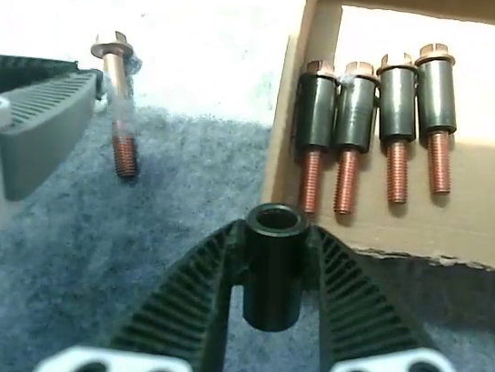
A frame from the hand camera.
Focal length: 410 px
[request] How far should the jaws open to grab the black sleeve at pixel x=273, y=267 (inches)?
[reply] 0.6 in
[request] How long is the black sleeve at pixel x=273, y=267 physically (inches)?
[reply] 1.4 in
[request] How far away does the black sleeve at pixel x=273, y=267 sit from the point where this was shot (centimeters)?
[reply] 11.2 cm
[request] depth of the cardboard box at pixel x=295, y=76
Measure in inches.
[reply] 7.1 in
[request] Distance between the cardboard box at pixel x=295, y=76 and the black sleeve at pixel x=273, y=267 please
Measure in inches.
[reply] 3.7 in
